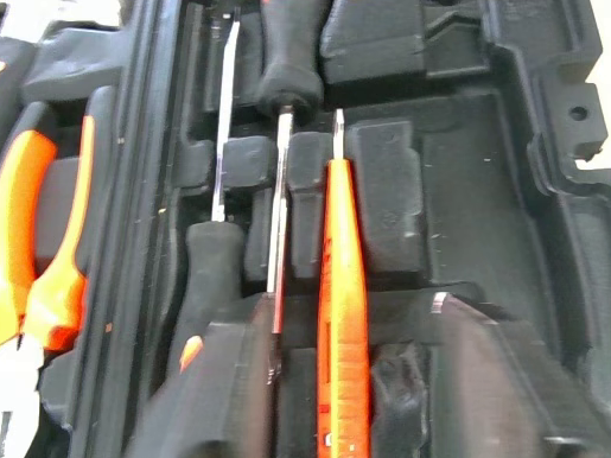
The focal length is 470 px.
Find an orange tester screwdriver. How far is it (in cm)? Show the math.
Pixel: (341, 334)
Edge pixels: (319, 320), (367, 320)
Apparent size = 367 − 319 = 48 px
Physical size ≈ 1.4 cm
Depth = focal length × physical size / apparent size = 470 × 1.4 / 48 = 13.7 cm
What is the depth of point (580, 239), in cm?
12.1
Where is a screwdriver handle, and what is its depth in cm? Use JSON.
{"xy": [293, 21], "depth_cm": 16.4}
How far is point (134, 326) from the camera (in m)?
0.14
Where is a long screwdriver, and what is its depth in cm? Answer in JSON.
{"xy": [291, 90], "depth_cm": 15.9}
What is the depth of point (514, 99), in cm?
14.2
